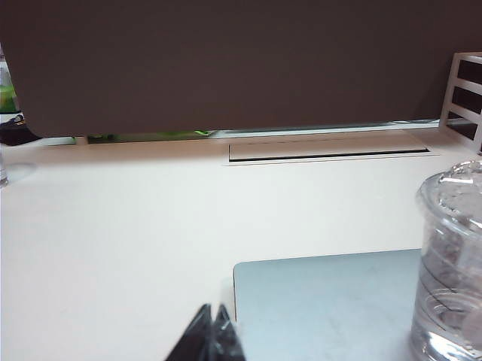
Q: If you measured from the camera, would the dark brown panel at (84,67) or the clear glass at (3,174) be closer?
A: the clear glass
